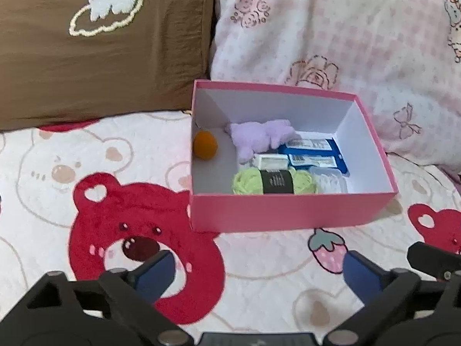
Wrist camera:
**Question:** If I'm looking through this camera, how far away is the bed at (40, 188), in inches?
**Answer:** 14.9 in or so.

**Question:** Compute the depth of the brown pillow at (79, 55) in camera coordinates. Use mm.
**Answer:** About 402 mm from the camera.

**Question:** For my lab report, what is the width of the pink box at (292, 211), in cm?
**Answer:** About 28.0 cm.

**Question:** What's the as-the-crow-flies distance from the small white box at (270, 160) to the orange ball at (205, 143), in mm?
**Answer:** My estimate is 118 mm.

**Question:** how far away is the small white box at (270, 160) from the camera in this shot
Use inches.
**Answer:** Roughly 15.8 in.

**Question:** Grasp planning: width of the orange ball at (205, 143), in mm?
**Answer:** Just about 40 mm.

